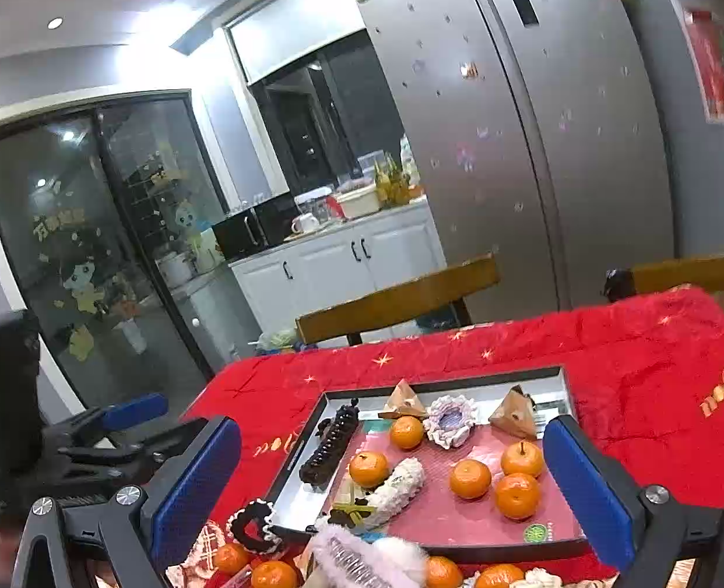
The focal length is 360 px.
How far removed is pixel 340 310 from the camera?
859 millimetres

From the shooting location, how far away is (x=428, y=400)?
0.41 metres

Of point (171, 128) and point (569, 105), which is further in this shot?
point (171, 128)

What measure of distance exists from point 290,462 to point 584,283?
1187 mm

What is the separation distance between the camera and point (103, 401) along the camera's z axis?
133.0 centimetres

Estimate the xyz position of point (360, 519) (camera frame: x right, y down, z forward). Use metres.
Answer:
(-0.005, 0.199, 0.273)

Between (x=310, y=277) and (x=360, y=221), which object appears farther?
(x=310, y=277)

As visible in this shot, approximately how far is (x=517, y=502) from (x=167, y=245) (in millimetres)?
2133

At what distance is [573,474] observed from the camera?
3.17 inches

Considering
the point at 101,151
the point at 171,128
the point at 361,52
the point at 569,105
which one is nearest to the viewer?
the point at 569,105

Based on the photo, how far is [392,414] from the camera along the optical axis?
0.39 m

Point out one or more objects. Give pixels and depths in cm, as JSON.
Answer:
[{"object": "pink fluffy hair clip", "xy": [375, 583], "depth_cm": 19.3}]

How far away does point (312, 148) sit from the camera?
7.088ft

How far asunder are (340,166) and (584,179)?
4.927 ft

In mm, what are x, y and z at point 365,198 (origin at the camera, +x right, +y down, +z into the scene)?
(15, -488, 1790)

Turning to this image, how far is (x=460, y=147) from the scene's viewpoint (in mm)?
1092

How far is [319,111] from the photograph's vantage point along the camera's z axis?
6.680ft

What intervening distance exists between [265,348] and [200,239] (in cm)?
82.1
